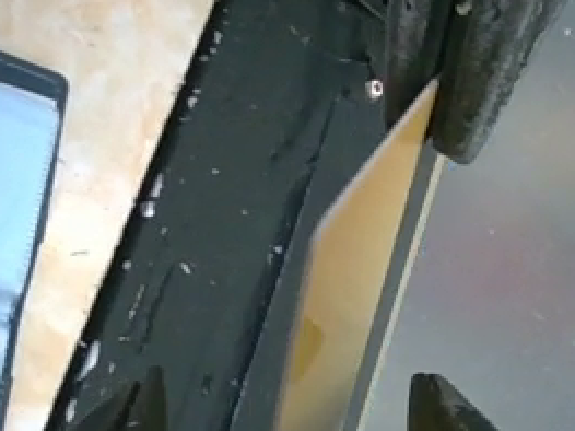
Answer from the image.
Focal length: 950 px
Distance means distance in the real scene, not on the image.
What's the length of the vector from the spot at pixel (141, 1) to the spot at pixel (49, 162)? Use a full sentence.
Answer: The actual distance between the spot at pixel (141, 1) and the spot at pixel (49, 162) is close to 7.8 cm.
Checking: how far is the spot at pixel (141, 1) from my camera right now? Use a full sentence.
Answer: The spot at pixel (141, 1) lies at roughly 35.1 cm from the camera.
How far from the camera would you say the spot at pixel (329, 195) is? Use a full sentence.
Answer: From the viewpoint of this photo, the spot at pixel (329, 195) is 39.5 cm away.
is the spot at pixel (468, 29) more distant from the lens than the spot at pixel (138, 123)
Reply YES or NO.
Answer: NO
